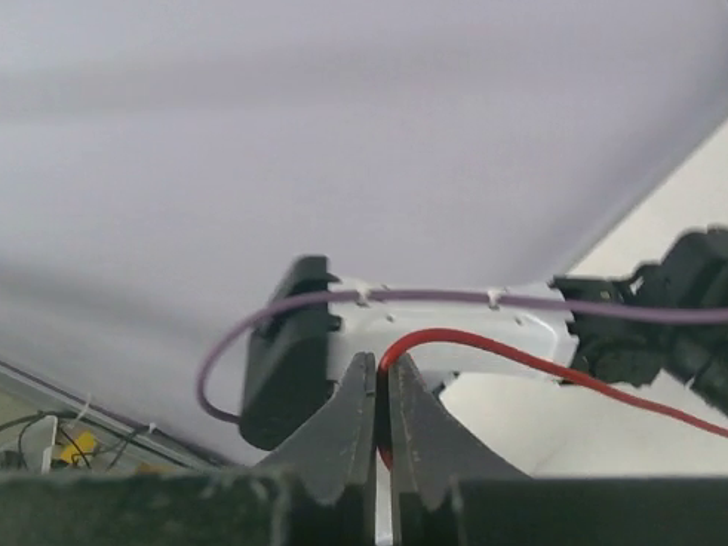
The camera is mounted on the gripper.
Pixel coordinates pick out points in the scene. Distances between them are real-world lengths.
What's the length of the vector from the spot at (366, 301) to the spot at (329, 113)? 0.386 m
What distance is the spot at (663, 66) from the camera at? 0.795 m
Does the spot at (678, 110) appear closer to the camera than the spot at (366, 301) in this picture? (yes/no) No
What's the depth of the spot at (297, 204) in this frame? 0.759 m
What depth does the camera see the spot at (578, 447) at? 0.646 m
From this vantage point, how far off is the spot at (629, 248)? 0.766 m
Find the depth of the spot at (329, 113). 0.715 m
